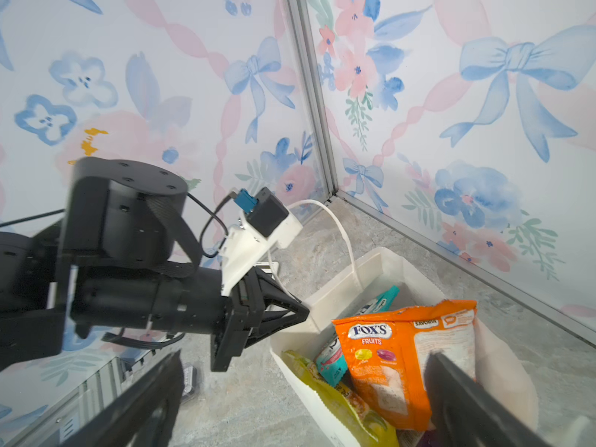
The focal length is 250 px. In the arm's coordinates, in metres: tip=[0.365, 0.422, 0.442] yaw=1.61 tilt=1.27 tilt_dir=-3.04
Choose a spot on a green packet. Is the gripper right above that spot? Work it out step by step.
Green packet: pixel (352, 413)
Going straight down, the gripper lands at: (347, 437)
Gap right in the image ≈ 0.006 m
Gap up in the image ≈ 0.016 m
Image right, in the arm's axes = (cos(yaw), sin(yaw)) = (cos(1.61), sin(1.61)) = (-0.039, 0.999)
Image up, in the arm's axes = (-sin(yaw), cos(yaw)) = (-0.999, -0.039)
Move = gap right × image right + gap up × image up = 0.006 × (-0.039, 0.999) + 0.016 × (-0.999, -0.039) = (-0.016, 0.005) m
Goal = tip + move = (0.365, 0.422) + (-0.016, 0.005) = (0.349, 0.427) m
Distance to move = √((-0.016)² + 0.005²) = 0.017 m
Lined up (within 0.02 m)? 0.017 < 0.02, so yes
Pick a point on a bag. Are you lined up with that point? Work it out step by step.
Bag: pixel (385, 269)
Going straight down, the gripper lands at: (347, 437)
Gap right in the image ≈ 0.068 m
Gap up in the image ≈ 0.159 m
Image right, in the arm's axes = (cos(yaw), sin(yaw)) = (cos(1.61), sin(1.61)) = (-0.039, 0.999)
Image up, in the arm's axes = (-sin(yaw), cos(yaw)) = (-0.999, -0.039)
Move = gap right × image right + gap up × image up = 0.068 × (-0.039, 0.999) + 0.159 × (-0.999, -0.039) = (-0.161, 0.062) m
Goal = tip + move = (0.365, 0.422) + (-0.161, 0.062) = (0.204, 0.484) m
Distance to move = √((-0.161)² + 0.062²) = 0.173 m
Lined up (within 0.02 m)? 0.173 ≥ 0.02, so no
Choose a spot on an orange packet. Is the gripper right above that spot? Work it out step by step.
Orange packet: pixel (387, 342)
Going straight down, the gripper lands at: (347, 437)
Gap right in the image ≈ 0.049 m
Gap up in the image ≈ 0.064 m
Image right, in the arm's axes = (cos(yaw), sin(yaw)) = (cos(1.61), sin(1.61)) = (-0.039, 0.999)
Image up, in the arm's axes = (-sin(yaw), cos(yaw)) = (-0.999, -0.039)
Move = gap right × image right + gap up × image up = 0.049 × (-0.039, 0.999) + 0.064 × (-0.999, -0.039) = (-0.066, 0.046) m
Goal = tip + move = (0.365, 0.422) + (-0.066, 0.046) = (0.299, 0.468) m
Distance to move = √((-0.066)² + 0.046²) = 0.080 m
Lined up (within 0.02 m)? 0.080 ≥ 0.02, so no
